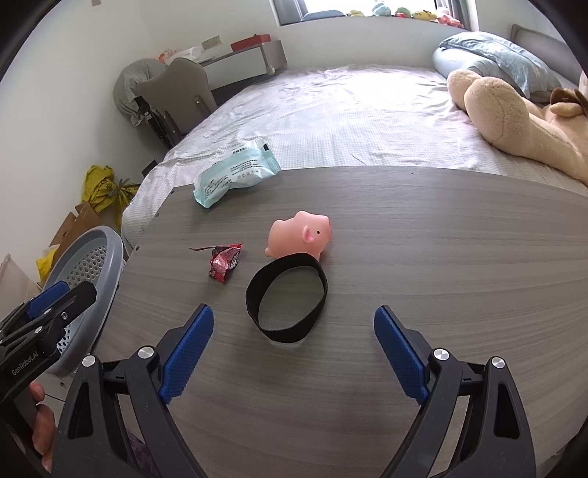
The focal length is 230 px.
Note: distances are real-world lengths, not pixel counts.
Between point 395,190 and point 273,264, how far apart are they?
136 millimetres

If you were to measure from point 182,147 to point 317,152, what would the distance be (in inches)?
20.78

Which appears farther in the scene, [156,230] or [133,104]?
[133,104]

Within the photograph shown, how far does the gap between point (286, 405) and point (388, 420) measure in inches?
2.49

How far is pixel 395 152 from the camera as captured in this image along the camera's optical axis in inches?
15.44

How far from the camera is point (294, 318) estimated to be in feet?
0.486

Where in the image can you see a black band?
[287,298]

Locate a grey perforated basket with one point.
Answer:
(86, 265)

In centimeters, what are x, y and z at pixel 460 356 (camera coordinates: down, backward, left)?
(7.0, -10.2, -10.5)

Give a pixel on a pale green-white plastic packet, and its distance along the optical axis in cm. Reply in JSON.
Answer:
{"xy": [235, 172], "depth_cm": 23.0}

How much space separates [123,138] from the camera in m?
1.095

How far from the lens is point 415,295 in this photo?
13.6cm

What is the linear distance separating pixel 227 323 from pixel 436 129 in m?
0.606

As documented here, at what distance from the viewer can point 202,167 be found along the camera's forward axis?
0.527m

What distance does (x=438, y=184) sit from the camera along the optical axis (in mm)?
191

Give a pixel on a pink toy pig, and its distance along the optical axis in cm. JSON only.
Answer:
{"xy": [301, 234], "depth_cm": 15.0}

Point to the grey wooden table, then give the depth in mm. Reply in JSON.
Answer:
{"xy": [441, 257], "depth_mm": 146}

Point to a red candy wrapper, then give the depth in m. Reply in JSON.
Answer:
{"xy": [225, 262], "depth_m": 0.176}

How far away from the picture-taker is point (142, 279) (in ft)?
0.680

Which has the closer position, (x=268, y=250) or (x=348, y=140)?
(x=268, y=250)

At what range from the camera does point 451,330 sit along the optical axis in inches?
4.47

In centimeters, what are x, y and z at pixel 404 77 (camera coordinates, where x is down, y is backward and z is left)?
(-86.7, -80.9, -56.6)

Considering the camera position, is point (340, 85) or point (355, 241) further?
point (340, 85)
